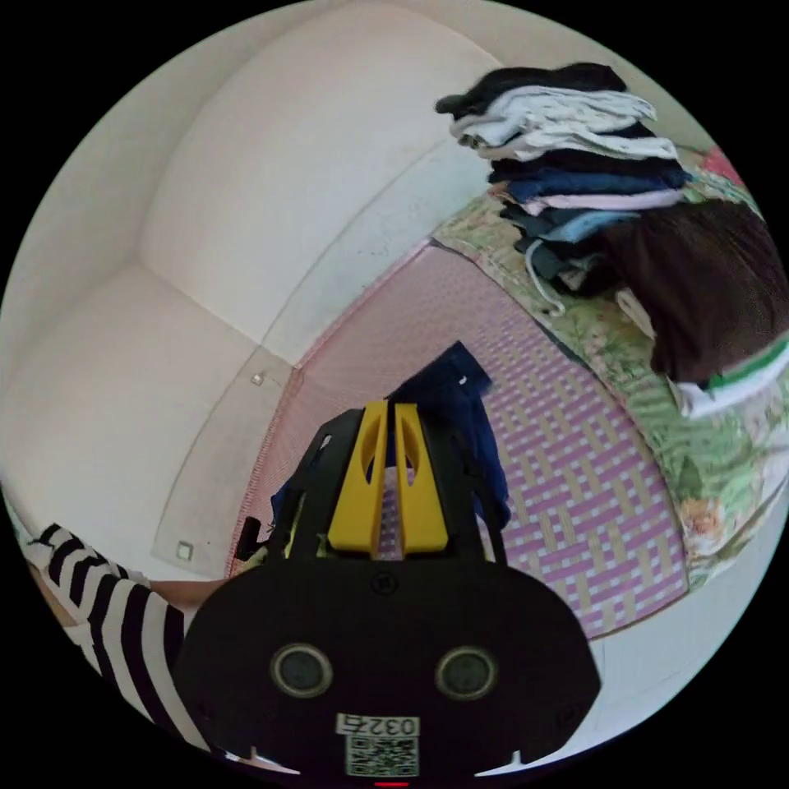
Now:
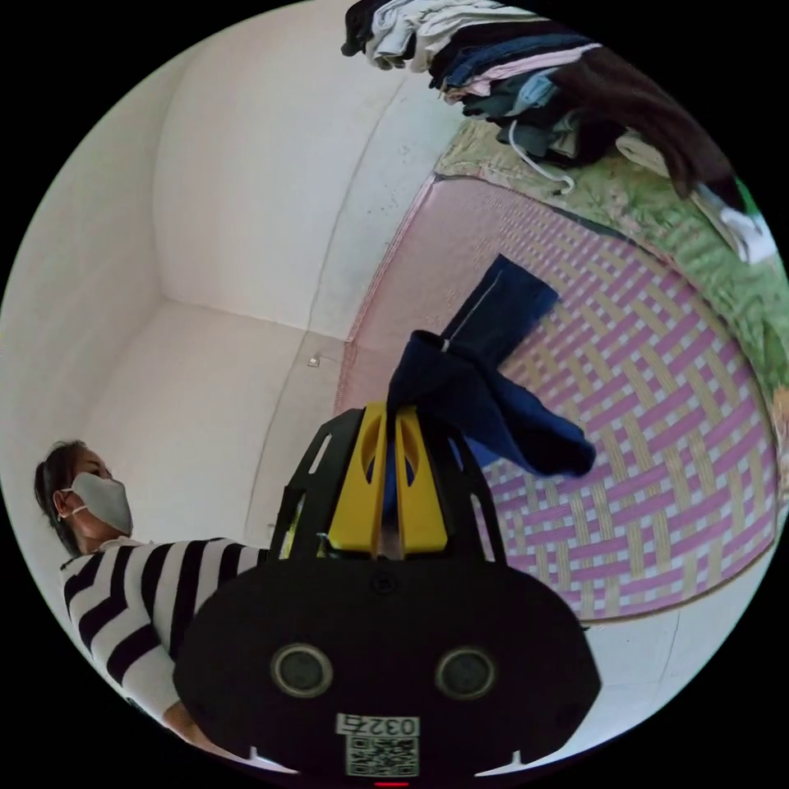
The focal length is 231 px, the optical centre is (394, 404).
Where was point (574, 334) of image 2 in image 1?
[528, 436]
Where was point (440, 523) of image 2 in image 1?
on the gripper
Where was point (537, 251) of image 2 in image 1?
[512, 356]
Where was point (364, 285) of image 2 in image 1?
[329, 319]
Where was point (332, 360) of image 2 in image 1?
[276, 383]
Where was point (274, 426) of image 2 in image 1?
[203, 436]
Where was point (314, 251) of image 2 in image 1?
[293, 271]
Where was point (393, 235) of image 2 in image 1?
[372, 281]
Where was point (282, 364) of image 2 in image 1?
[225, 372]
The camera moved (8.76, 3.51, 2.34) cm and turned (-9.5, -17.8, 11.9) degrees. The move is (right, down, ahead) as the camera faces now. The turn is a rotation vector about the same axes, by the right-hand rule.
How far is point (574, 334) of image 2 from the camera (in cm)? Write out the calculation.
Match in image 1: (528, 436)
Lens distortion: too large to triangulate
Depth by eye ≈ 23.4 cm
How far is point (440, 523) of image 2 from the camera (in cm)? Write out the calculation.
Match in image 1: it moves with the camera, so can't triangulate
Depth by eye ≈ 6.5 cm
